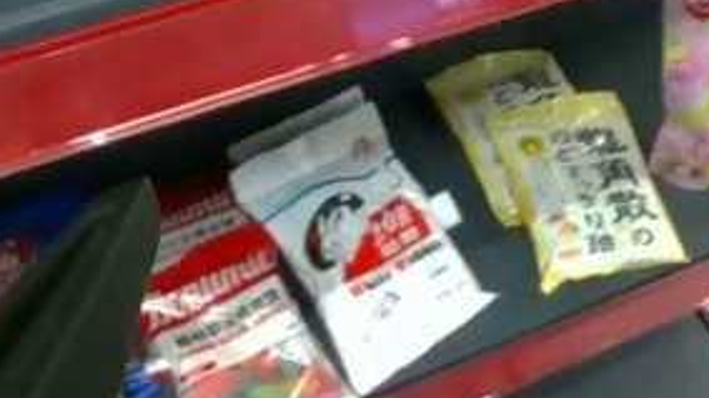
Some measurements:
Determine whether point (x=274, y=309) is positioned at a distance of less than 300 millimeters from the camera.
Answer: No.
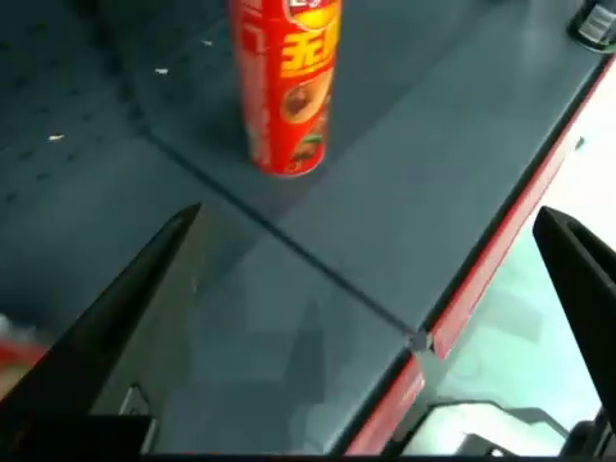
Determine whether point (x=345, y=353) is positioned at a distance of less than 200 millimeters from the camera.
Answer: No.
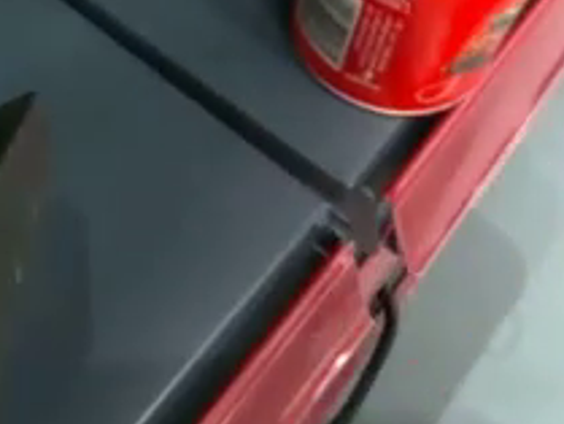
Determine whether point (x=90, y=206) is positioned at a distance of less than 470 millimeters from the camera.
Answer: Yes.
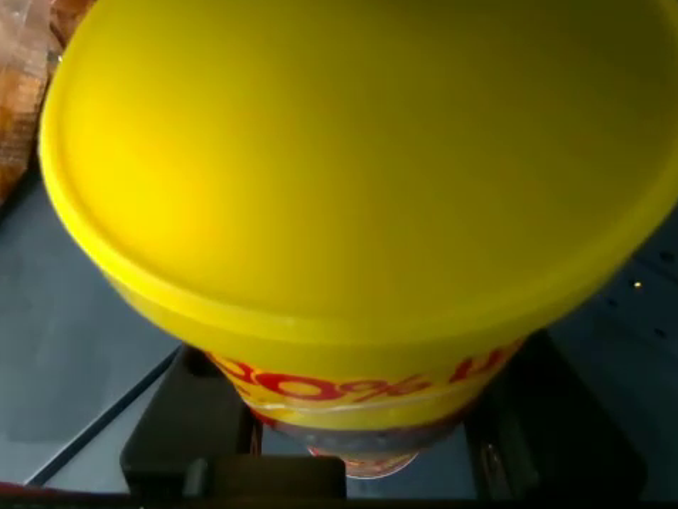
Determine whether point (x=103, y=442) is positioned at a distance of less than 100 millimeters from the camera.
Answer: No.
